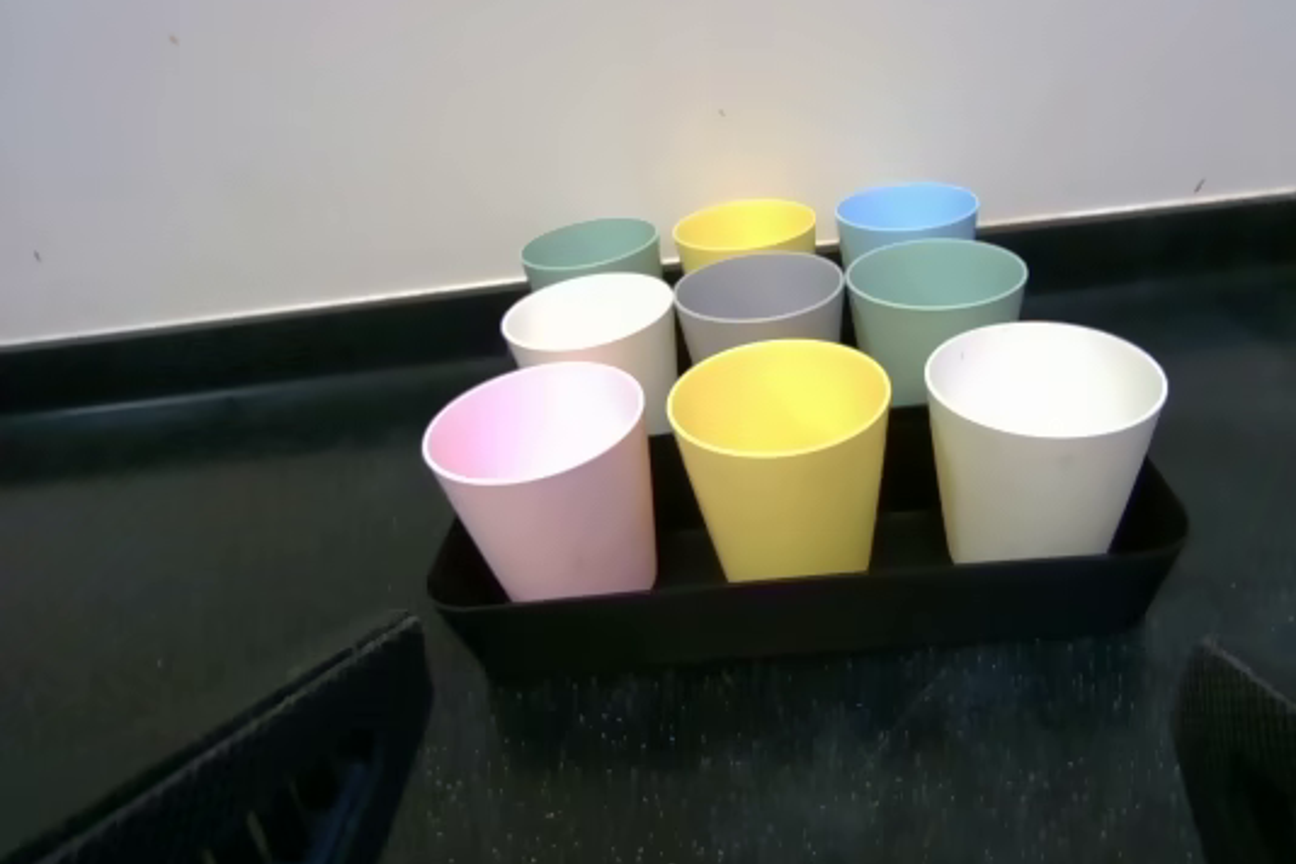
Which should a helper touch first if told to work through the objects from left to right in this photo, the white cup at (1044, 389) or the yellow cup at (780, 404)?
the yellow cup
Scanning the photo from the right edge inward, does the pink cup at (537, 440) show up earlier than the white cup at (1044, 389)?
no
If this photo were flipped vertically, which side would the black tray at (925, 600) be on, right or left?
right
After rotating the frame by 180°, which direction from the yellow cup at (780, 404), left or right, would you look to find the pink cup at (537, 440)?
right
